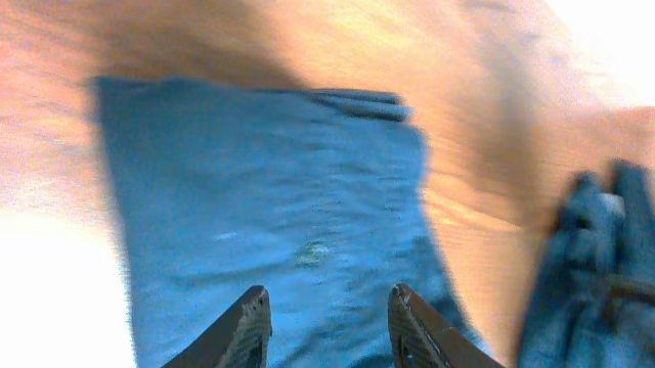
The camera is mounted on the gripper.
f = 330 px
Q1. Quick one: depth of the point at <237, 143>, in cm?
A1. Somewhere near 24 cm.

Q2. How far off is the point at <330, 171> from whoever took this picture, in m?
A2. 0.28 m.

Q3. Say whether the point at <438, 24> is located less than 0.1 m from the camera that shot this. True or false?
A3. False

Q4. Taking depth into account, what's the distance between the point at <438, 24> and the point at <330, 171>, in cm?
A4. Roughly 21 cm in a straight line.

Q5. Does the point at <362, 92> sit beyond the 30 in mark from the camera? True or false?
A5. False

